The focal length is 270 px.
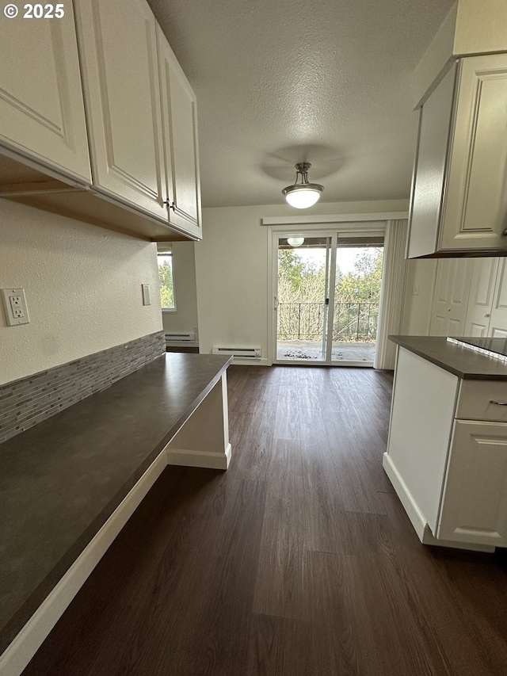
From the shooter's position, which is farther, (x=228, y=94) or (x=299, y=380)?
(x=299, y=380)

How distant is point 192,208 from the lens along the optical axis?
151cm

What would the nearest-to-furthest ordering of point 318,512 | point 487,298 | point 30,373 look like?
point 30,373
point 318,512
point 487,298

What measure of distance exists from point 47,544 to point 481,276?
351cm

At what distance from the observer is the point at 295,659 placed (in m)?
0.96

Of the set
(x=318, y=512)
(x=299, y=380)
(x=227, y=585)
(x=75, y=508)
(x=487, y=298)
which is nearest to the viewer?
(x=75, y=508)

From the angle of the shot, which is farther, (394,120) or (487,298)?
(487,298)

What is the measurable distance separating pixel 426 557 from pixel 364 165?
121 inches

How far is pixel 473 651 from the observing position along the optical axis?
0.99 meters

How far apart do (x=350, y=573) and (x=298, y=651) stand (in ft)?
1.28

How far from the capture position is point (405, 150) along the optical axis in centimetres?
237

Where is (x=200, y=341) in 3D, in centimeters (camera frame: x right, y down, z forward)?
(-87, 6, 444)

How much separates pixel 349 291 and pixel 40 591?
4240 millimetres

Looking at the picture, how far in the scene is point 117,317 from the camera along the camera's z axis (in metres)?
1.41

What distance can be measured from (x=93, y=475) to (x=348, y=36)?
2.06 meters

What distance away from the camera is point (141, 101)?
101cm

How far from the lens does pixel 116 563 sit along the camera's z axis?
1288mm

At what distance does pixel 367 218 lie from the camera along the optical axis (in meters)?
3.73

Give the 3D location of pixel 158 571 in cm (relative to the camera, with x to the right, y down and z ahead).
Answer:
(-44, 107, 125)

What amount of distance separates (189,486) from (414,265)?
3.94 metres

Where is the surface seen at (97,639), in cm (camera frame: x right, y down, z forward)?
(-58, 111, 100)

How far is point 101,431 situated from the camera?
0.90 metres
